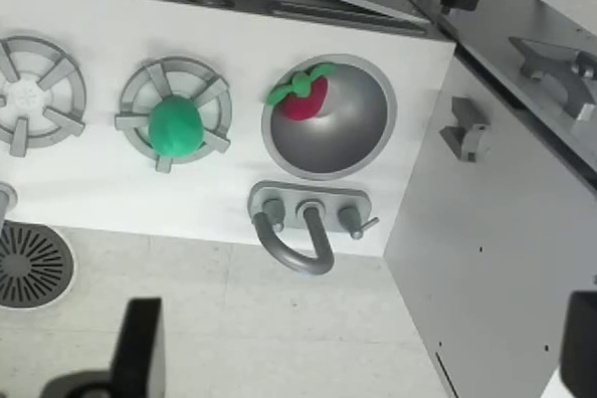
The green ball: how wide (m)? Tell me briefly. About 0.064 m.
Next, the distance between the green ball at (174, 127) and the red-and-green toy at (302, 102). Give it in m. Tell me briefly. 0.163 m
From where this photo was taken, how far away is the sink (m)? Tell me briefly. 0.910 m, roughly.
